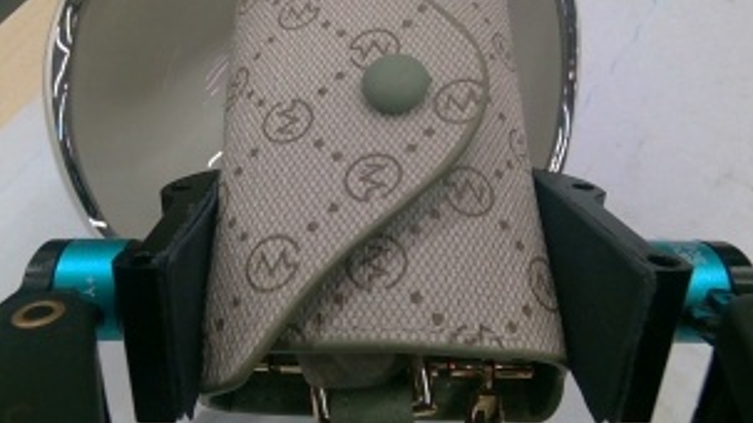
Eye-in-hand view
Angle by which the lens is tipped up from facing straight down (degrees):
21°
